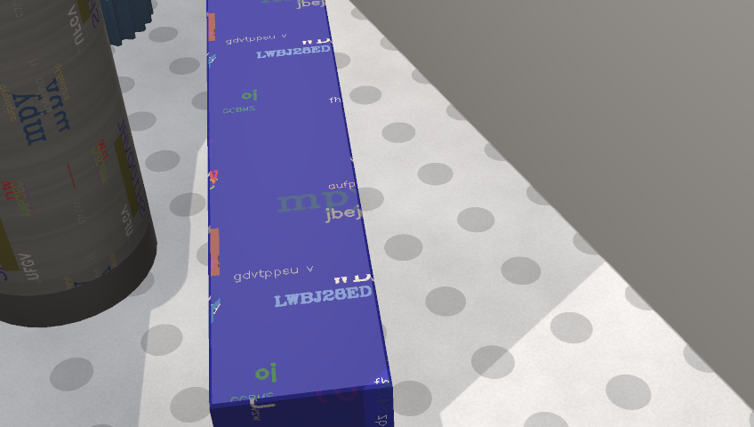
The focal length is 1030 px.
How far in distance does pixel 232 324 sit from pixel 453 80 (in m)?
0.739

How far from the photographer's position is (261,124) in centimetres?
34.7

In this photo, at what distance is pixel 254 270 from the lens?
0.969 feet

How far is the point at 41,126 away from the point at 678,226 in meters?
0.546

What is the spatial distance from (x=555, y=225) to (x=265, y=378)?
139mm

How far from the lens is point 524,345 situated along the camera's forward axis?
323 millimetres

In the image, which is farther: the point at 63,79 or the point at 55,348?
the point at 55,348

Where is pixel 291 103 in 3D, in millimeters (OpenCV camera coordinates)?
(-30, -38, 355)

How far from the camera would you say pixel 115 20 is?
45.2cm

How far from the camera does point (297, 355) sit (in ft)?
0.890

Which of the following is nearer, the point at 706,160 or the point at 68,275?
the point at 68,275

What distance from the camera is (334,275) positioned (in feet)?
0.961

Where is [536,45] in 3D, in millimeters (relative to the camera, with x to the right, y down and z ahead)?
(128, -135, 832)

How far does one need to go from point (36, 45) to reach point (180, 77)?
0.167 metres

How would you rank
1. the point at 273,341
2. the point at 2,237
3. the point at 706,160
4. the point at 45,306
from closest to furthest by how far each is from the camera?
the point at 273,341
the point at 2,237
the point at 45,306
the point at 706,160

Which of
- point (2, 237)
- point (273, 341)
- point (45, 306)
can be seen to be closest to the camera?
point (273, 341)

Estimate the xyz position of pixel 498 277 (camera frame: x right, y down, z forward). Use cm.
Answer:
(4.1, 2.1, 34.6)

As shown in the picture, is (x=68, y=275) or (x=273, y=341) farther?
(x=68, y=275)

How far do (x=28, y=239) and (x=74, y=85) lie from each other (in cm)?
5.2

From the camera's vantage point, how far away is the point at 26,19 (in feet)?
0.880

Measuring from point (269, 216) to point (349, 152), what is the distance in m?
0.038

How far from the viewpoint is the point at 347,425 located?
0.272 metres

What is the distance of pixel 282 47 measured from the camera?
1.253 ft
